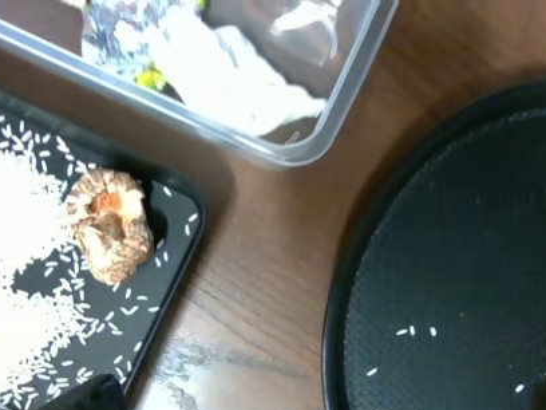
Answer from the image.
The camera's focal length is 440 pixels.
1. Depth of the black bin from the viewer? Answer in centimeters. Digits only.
26.1
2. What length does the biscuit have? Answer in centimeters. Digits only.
6.7
